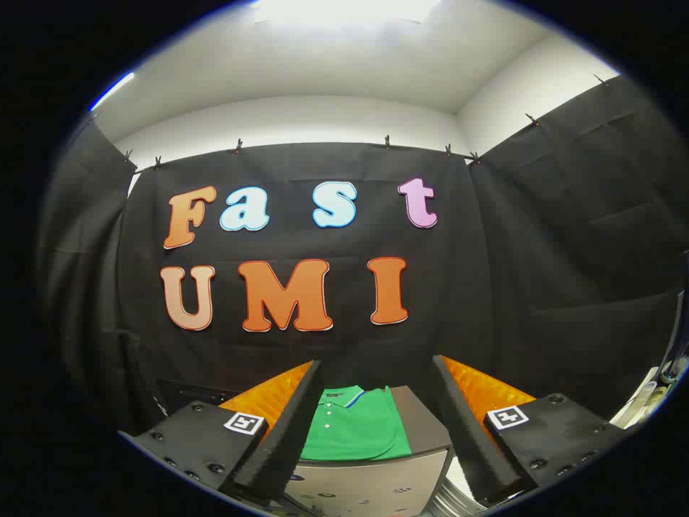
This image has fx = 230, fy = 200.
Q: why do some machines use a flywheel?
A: A flywheel stores rotational energy and smooths out changes in speed.
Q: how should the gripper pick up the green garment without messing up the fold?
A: Gently, supporting it from underneath.
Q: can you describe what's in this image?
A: A fisheye view past two gripper fingers toward a folded green collared shirt, with black curtains behind it carrying colourful letters that spell "Fast UMI".
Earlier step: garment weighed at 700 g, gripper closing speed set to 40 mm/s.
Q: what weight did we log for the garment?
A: The garment was logged at 700 g.
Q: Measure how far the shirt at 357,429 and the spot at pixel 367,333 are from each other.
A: 0.607 meters.
